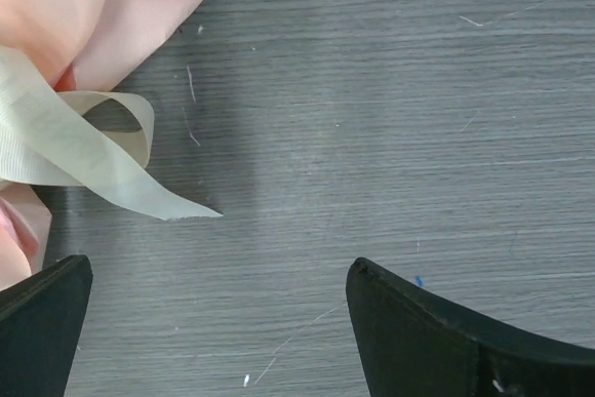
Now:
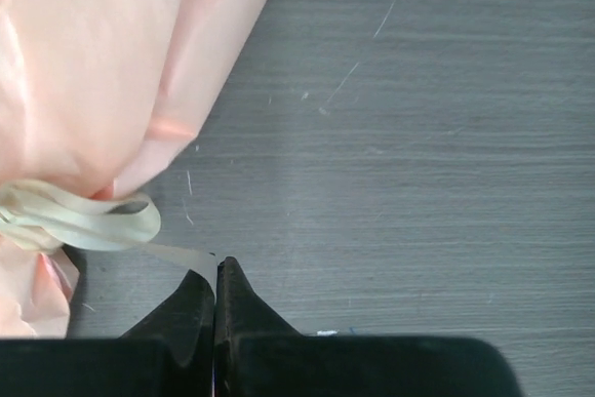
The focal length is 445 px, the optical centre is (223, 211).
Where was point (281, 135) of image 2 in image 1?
[329, 4]
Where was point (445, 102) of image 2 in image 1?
out of view
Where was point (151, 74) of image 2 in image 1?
out of view
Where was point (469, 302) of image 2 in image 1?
[582, 238]
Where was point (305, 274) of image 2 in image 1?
[358, 209]
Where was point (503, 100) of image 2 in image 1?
out of view
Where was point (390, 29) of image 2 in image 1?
out of view
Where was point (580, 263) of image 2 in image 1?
out of view
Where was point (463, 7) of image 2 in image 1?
out of view
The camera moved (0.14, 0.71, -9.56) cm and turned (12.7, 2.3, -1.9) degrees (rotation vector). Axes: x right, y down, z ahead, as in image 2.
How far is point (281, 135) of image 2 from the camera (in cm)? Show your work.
Match in image 1: (329, 4)
Lens distortion: small
With the camera's turn undone = (329, 4) rotated by (-12.7, -2.3, 1.9) degrees = (308, 119)
Shift in x = 308 - 281 = 27 px
Pixels from centre = 308 - 223 = 85 px
Depth = (focal length * move right - pixels from centre * move ahead) / shift = (445 * 0.14 - 85 * (-9.56)) / 27 = (62.3 - (-812.6)) / 27 = 874.9 / 27 = 32.4 cm
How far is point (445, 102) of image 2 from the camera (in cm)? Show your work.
Match in image 1: out of view, so can't triangulate
Depth by eye ~ 32.8 cm
